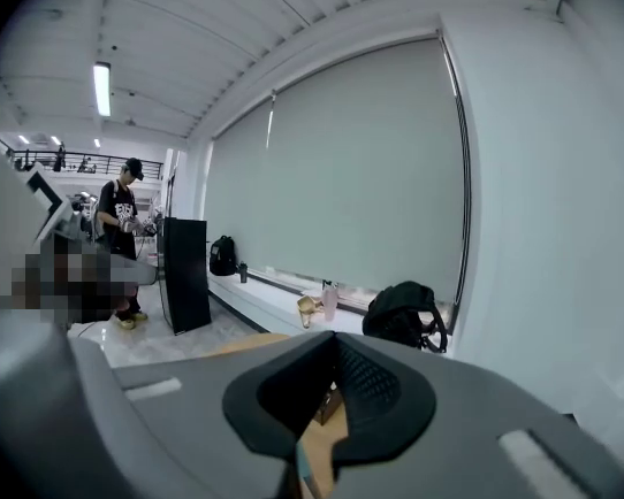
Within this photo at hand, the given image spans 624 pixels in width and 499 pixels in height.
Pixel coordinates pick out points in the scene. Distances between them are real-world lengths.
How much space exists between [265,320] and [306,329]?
0.525m

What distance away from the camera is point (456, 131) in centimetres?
67.7

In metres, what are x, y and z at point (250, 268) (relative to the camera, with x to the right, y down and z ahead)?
(-0.693, 0.211, 1.931)

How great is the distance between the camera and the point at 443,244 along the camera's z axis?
792mm

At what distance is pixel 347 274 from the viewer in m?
1.170

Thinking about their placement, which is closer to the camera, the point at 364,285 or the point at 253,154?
the point at 364,285

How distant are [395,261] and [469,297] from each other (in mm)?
455

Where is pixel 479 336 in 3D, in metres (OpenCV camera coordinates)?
(0.723, 0.393, 0.509)

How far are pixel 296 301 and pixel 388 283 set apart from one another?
2.575 ft

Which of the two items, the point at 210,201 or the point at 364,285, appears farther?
the point at 210,201

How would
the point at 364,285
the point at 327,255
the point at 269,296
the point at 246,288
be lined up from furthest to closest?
the point at 246,288 → the point at 269,296 → the point at 327,255 → the point at 364,285

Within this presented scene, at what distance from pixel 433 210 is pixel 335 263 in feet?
2.374

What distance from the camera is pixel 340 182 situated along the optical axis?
115.8 centimetres

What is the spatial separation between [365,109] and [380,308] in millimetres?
1304

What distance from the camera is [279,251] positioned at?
1.586 m

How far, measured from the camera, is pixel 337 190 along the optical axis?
1.173 meters

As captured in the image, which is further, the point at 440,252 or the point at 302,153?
the point at 302,153

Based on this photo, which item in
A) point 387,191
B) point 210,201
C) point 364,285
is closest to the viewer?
point 387,191

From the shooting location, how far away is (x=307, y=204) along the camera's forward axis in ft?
4.413

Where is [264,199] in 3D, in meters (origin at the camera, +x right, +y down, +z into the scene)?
(-0.480, -0.494, 1.693)

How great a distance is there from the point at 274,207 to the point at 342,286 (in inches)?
37.01

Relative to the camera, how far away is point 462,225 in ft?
2.385

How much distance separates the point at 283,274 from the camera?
1.823m
